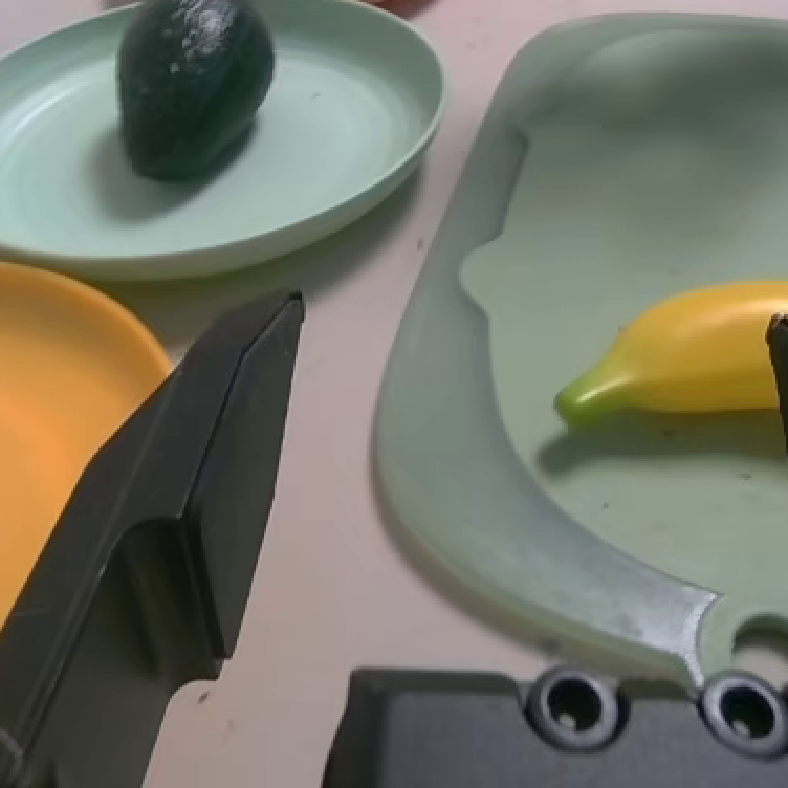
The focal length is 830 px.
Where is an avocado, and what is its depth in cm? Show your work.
Position in the image: (195, 53)
Edges: (118, 78), (271, 78)
Apparent size = 271 - 118 = 153 px
Physical size: about 5.6 cm
Distance from the camera = focal length * physical size / apparent size = 830 * 5.6 / 153 = 30.4 cm
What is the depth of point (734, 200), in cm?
30.3
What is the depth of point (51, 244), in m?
0.287
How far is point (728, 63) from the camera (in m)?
0.380
